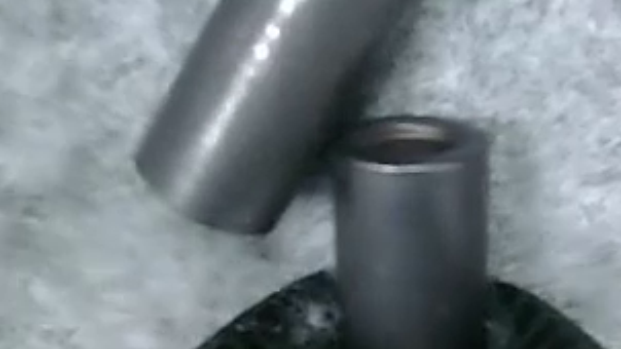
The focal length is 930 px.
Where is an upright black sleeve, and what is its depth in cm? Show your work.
Position in the image: (408, 265)
Opposite edges: (334, 274), (486, 274)
Apparent span = 486 - 334 = 152 px
Real span ≈ 1.7 cm
Depth = focal length × real span / apparent span = 930 × 1.7 / 152 = 10.4 cm
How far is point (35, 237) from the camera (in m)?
0.115
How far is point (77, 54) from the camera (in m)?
0.107
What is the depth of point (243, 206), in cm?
10.0
